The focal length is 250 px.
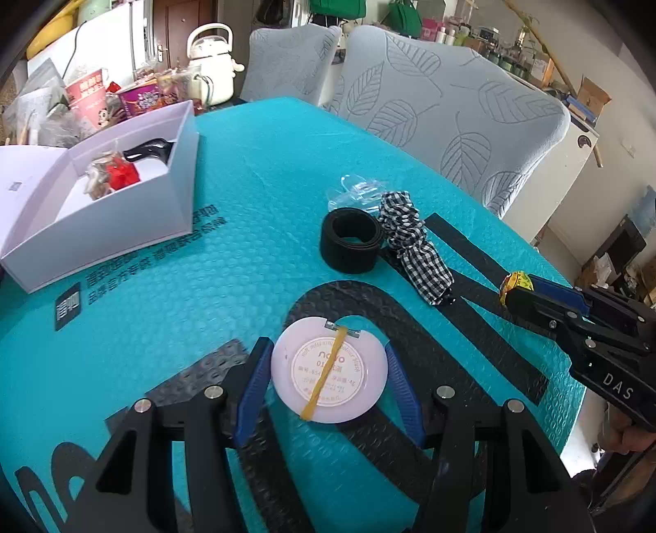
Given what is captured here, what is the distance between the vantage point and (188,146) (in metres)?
0.206

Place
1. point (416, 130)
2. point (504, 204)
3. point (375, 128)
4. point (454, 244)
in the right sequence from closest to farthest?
1. point (454, 244)
2. point (504, 204)
3. point (416, 130)
4. point (375, 128)

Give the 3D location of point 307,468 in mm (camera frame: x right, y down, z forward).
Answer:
(-10, 94, 98)

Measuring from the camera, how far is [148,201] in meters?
0.139

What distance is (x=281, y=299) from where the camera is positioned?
0.501 ft

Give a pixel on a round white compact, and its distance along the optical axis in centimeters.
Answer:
(365, 376), 10.8 centimeters

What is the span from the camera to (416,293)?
16.6 centimetres

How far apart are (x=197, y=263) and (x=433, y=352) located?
0.169m

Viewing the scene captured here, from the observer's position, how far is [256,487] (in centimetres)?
8.9

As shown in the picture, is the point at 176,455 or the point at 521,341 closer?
the point at 176,455

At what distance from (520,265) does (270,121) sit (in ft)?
1.171

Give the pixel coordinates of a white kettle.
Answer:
(211,66)

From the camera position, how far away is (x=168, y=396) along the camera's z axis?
0.108 metres

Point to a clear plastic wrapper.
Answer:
(356, 190)

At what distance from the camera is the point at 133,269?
0.153m

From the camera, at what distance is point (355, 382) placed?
10.6 centimetres

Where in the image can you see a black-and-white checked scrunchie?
[414,245]

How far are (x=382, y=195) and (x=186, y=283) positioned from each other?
15.8 centimetres

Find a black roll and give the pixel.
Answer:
(352, 240)

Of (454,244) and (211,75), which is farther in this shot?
(211,75)

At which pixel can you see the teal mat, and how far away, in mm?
[245,184], 217 mm

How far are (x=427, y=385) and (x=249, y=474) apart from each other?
0.314 ft

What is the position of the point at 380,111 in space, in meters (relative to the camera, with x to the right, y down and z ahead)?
(0.099, -0.307, 0.386)
